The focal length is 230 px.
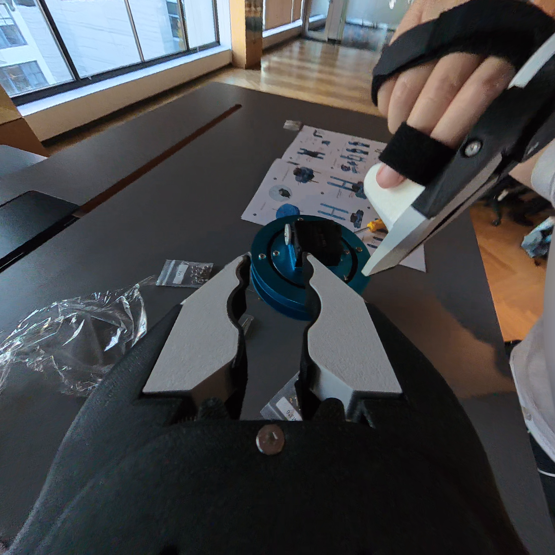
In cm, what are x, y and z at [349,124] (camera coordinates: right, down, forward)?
(20.1, -42.5, 64.8)

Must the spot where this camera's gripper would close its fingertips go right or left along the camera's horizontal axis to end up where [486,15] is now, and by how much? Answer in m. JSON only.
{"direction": "right", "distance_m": 0.098}

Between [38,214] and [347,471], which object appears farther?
[38,214]

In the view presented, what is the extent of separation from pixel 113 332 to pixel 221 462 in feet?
0.819

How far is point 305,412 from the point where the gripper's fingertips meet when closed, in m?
0.149

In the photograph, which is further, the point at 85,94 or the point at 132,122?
the point at 85,94

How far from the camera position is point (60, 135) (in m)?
2.715

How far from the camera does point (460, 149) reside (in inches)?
4.52

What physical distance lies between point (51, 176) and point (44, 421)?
39.8 centimetres

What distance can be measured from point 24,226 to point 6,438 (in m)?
0.275

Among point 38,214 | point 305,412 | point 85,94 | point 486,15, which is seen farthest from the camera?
point 85,94

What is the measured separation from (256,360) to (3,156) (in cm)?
199.0

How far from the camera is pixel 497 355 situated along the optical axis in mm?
265

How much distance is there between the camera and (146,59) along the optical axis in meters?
3.679

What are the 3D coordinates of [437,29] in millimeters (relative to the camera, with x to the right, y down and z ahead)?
(83, -129, 121)

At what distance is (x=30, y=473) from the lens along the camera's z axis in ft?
0.566

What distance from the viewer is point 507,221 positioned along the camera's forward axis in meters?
2.501

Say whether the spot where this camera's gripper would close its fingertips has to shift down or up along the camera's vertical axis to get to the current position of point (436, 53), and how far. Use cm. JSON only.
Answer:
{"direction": "up", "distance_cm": 10.4}

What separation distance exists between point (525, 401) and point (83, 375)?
18.69 inches

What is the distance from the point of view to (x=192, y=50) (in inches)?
173.36

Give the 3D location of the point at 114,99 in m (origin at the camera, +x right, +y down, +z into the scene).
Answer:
(-2.141, -2.339, 3.061)

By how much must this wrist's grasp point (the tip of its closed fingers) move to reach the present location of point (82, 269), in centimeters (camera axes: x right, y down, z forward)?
(-23.9, 0.5, 13.3)

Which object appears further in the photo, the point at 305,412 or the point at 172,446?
the point at 305,412

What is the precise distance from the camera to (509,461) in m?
0.204

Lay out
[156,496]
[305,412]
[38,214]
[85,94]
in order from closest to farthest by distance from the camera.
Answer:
1. [156,496]
2. [305,412]
3. [38,214]
4. [85,94]

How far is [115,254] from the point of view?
304mm

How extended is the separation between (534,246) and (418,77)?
10.026 feet
